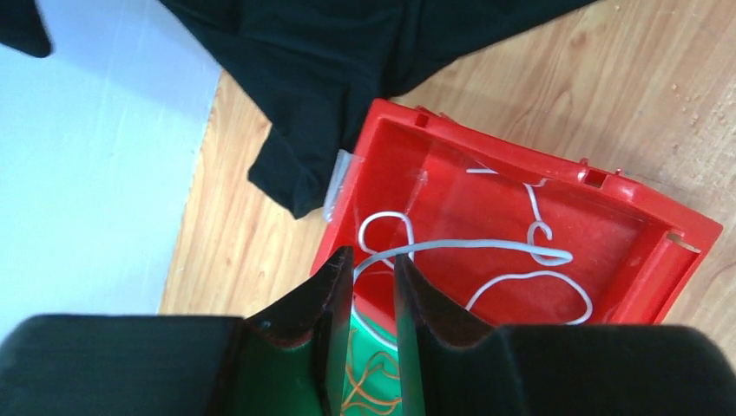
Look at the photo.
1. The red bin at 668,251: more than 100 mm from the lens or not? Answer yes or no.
Yes
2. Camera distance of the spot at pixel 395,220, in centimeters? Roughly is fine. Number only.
28
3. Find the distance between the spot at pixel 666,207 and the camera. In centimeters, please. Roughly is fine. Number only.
16
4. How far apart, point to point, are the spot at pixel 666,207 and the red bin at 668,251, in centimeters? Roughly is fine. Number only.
3
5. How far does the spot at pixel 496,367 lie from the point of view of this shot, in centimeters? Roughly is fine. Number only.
4
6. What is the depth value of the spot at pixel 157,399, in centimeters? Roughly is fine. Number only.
3
